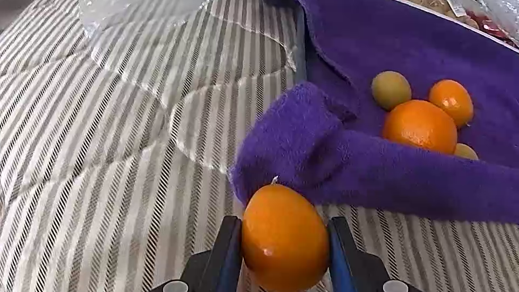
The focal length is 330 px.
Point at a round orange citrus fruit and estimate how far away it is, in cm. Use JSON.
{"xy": [285, 240], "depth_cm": 10.2}
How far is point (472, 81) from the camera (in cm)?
28.2
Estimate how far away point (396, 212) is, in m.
0.168
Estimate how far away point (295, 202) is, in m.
0.113
